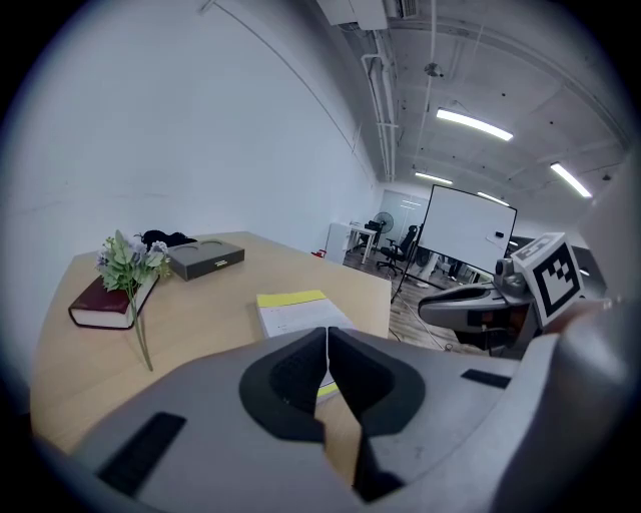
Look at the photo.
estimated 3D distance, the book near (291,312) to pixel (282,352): 0.28 metres
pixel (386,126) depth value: 2.23 metres
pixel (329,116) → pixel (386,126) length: 1.57 metres
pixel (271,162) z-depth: 1.04 metres
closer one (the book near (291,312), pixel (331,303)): The book near (291,312)
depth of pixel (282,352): 0.07 metres
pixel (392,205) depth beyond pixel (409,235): 1.57 metres
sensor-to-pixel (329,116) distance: 1.43 metres
